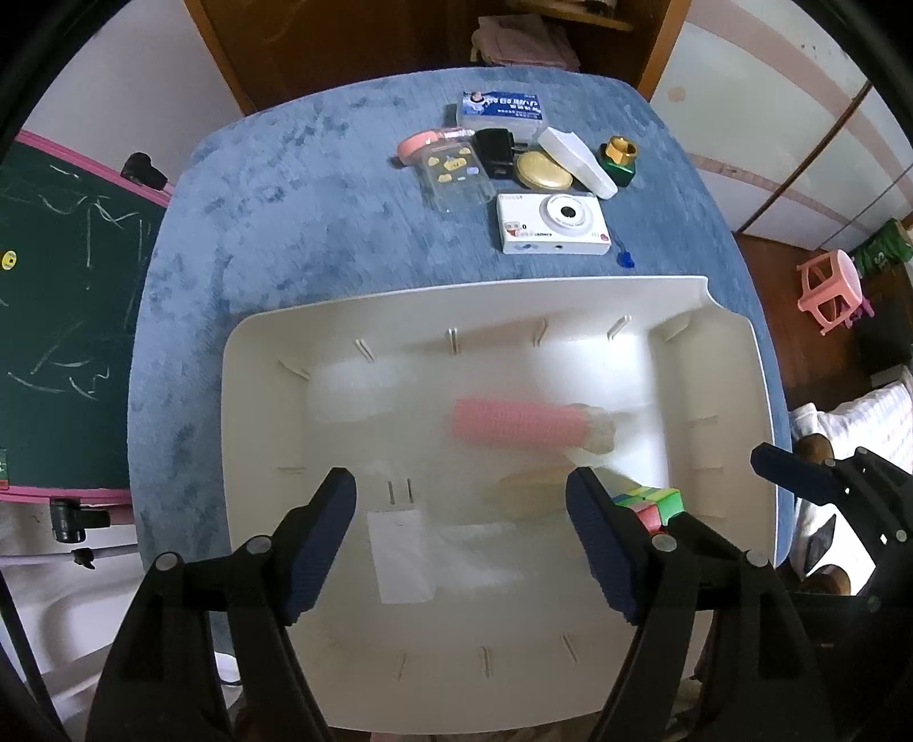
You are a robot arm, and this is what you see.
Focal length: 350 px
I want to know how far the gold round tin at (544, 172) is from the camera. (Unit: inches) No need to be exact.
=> 10
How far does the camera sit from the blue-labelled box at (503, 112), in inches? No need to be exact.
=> 10
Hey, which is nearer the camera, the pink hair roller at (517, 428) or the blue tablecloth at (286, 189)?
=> pink hair roller
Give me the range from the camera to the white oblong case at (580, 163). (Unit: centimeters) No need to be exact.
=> 25
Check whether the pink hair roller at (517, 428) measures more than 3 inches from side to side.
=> no
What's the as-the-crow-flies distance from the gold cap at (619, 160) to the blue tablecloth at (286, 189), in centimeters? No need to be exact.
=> 33
